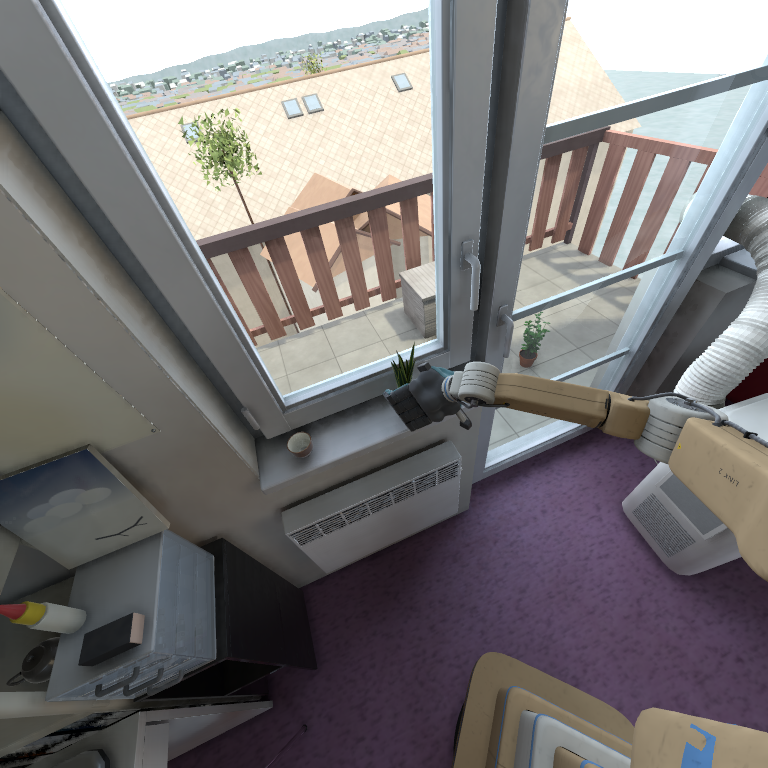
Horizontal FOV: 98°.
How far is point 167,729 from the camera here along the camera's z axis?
80.4cm

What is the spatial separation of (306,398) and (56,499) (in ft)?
1.760

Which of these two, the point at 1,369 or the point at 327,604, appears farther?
the point at 327,604

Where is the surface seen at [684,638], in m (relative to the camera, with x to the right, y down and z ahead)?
(1.157, 0.980, 1.283)

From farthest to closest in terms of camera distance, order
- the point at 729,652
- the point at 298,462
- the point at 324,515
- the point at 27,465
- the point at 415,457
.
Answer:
the point at 729,652
the point at 415,457
the point at 324,515
the point at 298,462
the point at 27,465

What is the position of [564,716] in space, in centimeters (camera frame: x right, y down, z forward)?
(47.0, 86.6, 86.7)

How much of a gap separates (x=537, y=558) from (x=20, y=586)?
178.8cm

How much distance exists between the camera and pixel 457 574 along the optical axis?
60.22 inches

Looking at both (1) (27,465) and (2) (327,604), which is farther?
(2) (327,604)

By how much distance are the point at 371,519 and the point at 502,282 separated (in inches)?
33.31

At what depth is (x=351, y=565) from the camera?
1616mm

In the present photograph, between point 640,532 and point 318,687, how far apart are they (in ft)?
5.017

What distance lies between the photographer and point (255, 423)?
2.831ft

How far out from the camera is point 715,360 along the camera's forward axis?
1.075 metres

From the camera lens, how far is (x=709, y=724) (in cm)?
32.0

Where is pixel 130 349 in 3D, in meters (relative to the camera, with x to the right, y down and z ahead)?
(-0.421, -0.057, 0.554)

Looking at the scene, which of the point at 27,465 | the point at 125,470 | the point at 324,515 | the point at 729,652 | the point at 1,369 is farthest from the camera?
the point at 729,652

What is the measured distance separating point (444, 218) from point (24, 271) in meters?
0.686

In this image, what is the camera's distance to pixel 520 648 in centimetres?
132.8

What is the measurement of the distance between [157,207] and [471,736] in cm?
161.2

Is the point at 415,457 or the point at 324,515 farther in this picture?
the point at 415,457

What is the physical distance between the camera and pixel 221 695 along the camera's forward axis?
1.056 m

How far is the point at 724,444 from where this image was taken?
1.354ft
